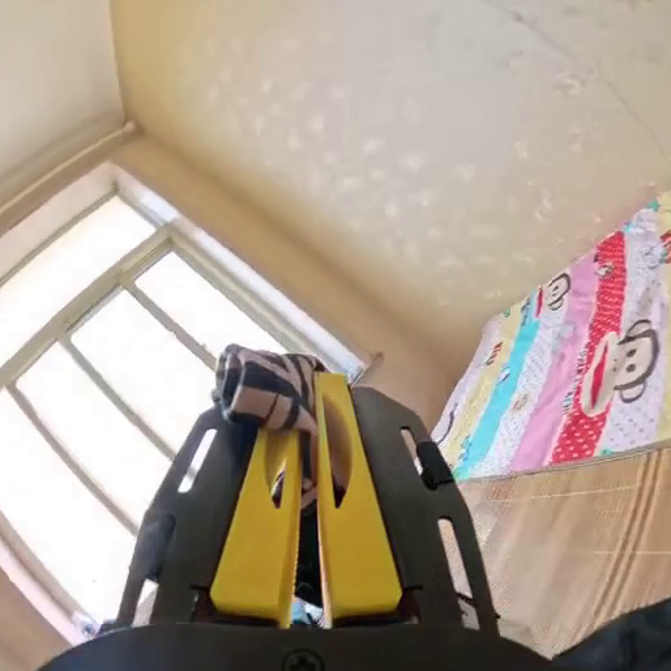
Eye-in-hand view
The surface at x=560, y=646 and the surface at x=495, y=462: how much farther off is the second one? 0.48 metres.
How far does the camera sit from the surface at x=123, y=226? 2.14 metres.
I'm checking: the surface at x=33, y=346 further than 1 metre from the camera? Yes.
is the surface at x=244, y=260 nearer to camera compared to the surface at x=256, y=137 No.
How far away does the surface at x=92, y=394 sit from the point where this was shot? 1.63 metres.
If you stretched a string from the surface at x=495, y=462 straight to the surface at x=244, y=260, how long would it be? 1.60 metres.
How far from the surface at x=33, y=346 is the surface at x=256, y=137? 1.66 metres.
